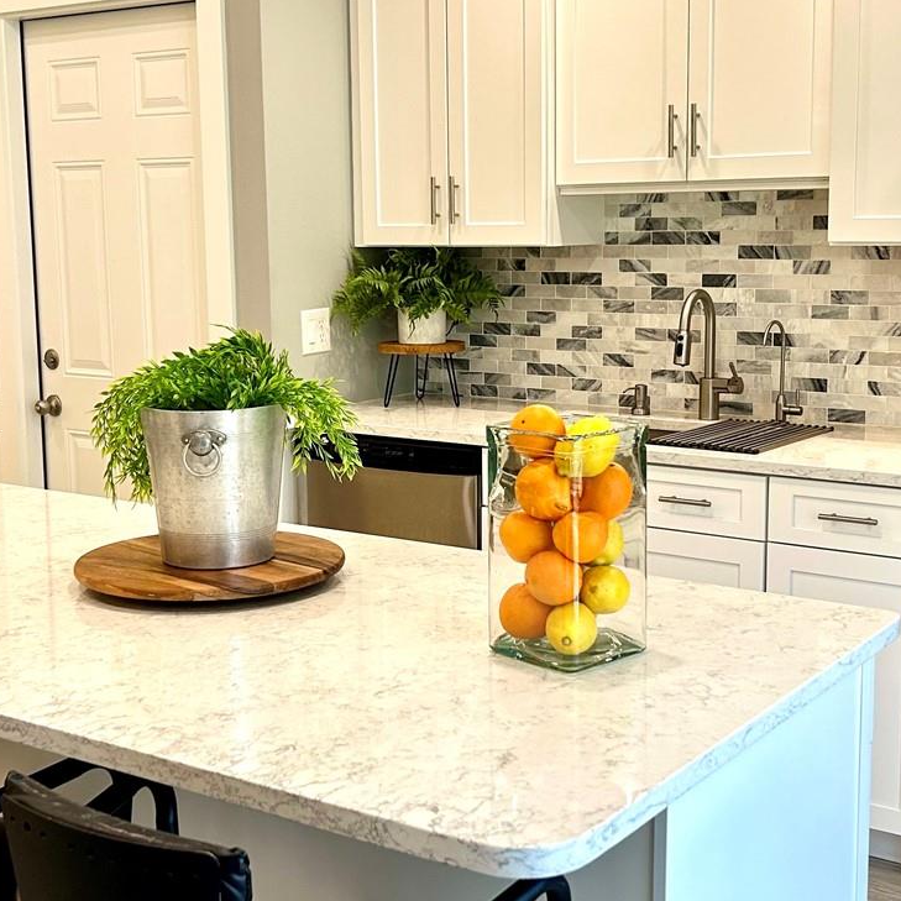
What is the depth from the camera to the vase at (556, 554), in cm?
188.0
